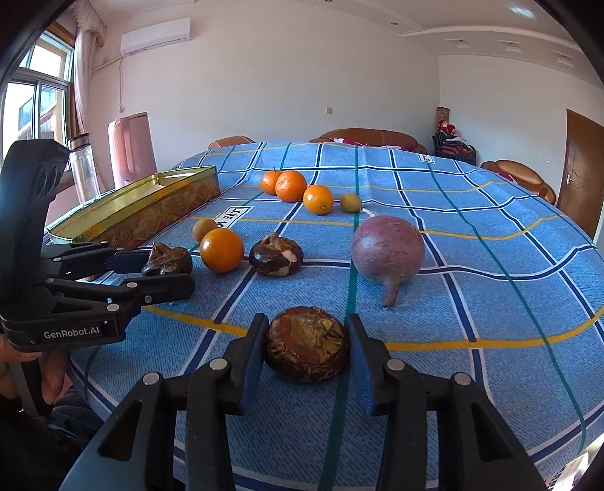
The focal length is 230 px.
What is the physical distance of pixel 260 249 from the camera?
16.9 cm

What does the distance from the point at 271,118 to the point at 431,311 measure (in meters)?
2.835

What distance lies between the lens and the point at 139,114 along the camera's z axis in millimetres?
395

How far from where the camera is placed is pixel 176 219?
29.5cm

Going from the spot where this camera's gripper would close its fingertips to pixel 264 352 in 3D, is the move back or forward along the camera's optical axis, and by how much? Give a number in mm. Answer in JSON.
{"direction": "back", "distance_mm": 29}

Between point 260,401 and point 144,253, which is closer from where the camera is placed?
point 260,401

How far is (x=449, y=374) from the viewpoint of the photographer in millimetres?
93

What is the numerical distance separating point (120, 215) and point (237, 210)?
15.7cm

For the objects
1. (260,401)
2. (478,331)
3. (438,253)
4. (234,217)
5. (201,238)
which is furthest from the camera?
(234,217)

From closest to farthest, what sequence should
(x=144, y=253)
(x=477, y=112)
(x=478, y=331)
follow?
1. (x=478, y=331)
2. (x=144, y=253)
3. (x=477, y=112)

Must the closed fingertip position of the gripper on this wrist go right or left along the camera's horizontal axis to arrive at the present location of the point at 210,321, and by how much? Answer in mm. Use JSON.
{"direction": "left", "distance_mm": 61}

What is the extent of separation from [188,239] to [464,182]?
0.463 meters

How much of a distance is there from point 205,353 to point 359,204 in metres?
0.236

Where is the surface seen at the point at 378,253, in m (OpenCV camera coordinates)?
(0.046, -0.004, 0.138)

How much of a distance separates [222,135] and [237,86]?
0.624 meters

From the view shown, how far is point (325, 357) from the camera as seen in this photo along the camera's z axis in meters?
0.094

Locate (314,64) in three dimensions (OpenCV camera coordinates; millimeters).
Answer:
(126, -2472, 2145)

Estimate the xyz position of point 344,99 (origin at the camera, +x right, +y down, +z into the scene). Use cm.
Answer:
(53.6, -216.3, 254.8)

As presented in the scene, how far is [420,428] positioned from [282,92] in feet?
9.826

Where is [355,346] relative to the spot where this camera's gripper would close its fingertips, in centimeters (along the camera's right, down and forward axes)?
(2.1, 0.1, -3.5)

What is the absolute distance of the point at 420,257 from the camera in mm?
138

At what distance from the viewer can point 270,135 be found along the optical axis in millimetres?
2451

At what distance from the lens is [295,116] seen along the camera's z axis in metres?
2.442

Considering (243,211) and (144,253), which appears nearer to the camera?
(144,253)

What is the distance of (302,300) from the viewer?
0.151 m

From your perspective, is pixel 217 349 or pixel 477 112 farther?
pixel 477 112

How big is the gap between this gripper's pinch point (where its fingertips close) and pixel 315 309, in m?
0.022
